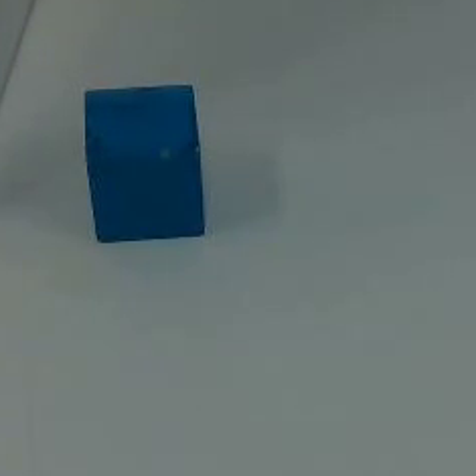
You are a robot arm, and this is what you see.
(1) So how far away from us is the blue block at pixel (144,165) in this picture? In centimeters, please. Tell me briefly.
Solution: I'd estimate 52.8 cm.
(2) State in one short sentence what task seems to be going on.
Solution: The robot or gripper may be approaching a blue block to pick it up, though no gripper is in view.
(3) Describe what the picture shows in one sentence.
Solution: A single blue block sits on a plain, pale grey surface in dim light, with faint shadows on either side of it.
(4) Report the longest visible dimension of the blue block at pixel (144,165). In centimeters, please. Tell me briefly.
Solution: 6.6 cm, roughly.
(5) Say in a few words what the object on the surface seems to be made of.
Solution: Possibly painted wood or plastic
(6) How wide is the blue block at pixel (144,165), for grasping purposes? In centimeters, please. Tell me briefly.
Solution: 4.7 cm
